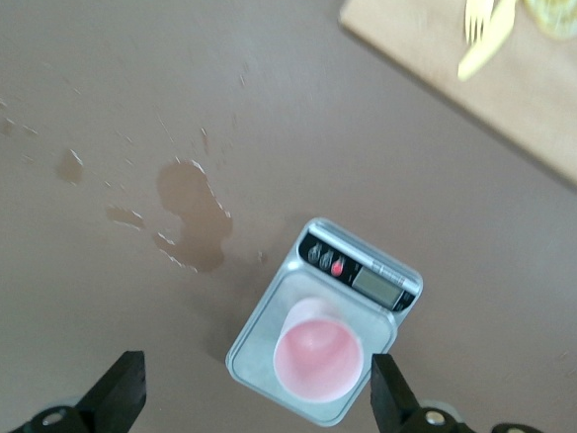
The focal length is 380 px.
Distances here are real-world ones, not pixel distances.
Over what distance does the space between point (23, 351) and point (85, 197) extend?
0.672ft

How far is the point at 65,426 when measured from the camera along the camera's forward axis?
0.099 meters

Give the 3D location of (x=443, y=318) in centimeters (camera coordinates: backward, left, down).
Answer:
(-44.5, -17.9, 11.9)

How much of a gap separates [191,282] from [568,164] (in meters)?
0.431

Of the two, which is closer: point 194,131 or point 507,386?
point 194,131

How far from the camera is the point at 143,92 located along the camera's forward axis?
1.317ft

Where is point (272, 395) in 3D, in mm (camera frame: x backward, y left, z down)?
(-428, 18, 202)

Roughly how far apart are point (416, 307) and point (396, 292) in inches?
1.83

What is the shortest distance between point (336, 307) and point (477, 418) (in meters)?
0.242

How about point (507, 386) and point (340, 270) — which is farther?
point (507, 386)

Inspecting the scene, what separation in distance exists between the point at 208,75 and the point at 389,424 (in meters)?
0.369

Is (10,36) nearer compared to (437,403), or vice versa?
(10,36)

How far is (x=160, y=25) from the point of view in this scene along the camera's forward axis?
1.281 ft

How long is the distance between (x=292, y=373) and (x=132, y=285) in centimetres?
21.8

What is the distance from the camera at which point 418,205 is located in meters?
0.423

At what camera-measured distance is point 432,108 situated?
16.03 inches

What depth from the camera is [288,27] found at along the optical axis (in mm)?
393

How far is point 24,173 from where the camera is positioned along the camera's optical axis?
16.25 inches

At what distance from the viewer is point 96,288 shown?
0.435 meters

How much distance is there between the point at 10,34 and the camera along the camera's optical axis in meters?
0.390

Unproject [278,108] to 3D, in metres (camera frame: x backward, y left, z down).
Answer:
(-0.406, 0.011, -0.115)
